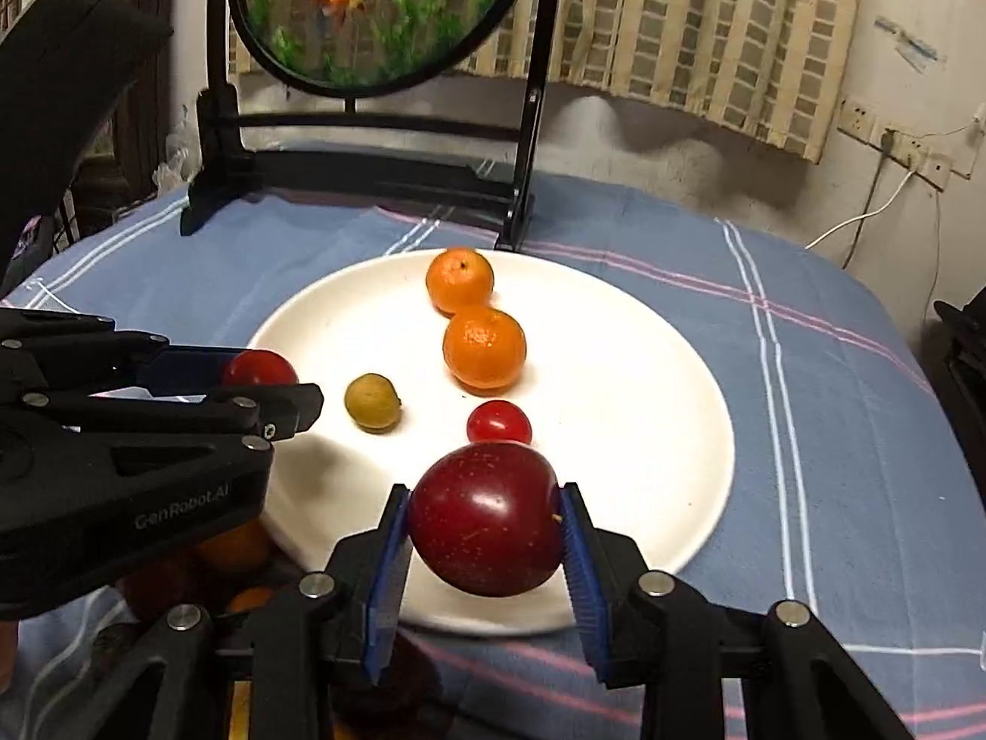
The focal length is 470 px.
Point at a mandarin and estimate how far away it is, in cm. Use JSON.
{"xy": [484, 340], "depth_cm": 23.7}
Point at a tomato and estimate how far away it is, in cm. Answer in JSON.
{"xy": [496, 419], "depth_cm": 20.7}
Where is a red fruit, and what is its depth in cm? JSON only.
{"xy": [479, 518], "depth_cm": 9.8}
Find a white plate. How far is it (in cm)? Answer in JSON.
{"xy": [627, 412], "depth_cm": 25.2}
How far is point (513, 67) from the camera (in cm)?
73.5
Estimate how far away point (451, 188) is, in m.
0.40
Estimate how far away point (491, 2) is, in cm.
28.1
